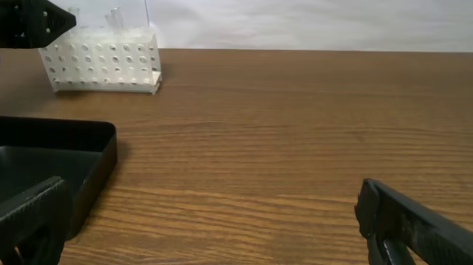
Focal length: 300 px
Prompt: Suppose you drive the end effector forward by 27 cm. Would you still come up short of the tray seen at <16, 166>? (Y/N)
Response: N

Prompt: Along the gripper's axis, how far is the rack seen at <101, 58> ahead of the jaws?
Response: 36.5 cm

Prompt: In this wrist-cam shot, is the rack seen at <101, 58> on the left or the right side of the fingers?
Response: left

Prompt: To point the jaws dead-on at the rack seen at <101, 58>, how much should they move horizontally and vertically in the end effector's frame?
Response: left: 18.1 cm; down: 8.1 cm

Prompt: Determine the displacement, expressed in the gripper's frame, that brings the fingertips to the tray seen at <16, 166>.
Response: left: 23.6 cm; down: 15.5 cm; forward: 19.4 cm

